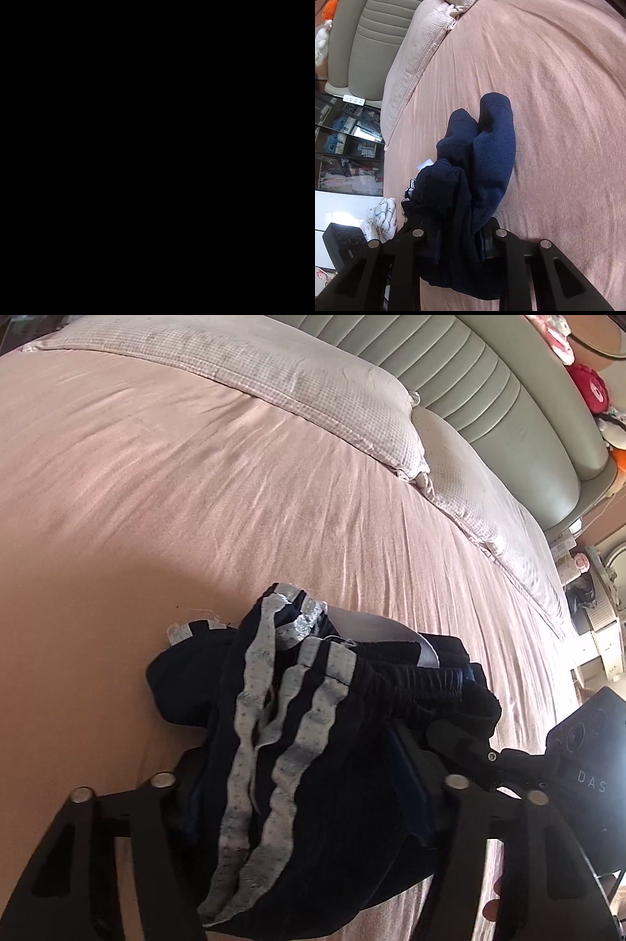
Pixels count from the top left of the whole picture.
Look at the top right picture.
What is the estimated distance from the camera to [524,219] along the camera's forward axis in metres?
0.083

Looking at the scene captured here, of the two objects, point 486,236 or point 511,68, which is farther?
point 511,68

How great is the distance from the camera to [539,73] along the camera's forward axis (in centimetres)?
8.7

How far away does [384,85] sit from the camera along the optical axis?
0.746m

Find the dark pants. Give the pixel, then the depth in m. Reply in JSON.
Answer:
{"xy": [485, 148], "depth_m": 0.087}

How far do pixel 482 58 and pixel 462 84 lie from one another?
41 millimetres

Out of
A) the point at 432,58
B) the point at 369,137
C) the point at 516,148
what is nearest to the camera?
the point at 516,148

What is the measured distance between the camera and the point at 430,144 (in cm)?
22.3

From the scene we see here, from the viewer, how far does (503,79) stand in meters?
0.113

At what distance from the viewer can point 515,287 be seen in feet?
0.122

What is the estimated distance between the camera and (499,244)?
67 mm

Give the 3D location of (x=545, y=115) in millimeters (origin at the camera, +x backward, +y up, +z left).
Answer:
(-83, 26, -48)

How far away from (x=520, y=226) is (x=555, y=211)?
25 millimetres

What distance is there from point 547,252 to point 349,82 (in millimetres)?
1195

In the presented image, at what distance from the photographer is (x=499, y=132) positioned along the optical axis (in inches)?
3.45

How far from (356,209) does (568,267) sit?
5.218ft

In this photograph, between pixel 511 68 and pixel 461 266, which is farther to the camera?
pixel 511 68

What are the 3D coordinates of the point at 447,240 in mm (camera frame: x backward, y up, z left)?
(-79, -52, 13)
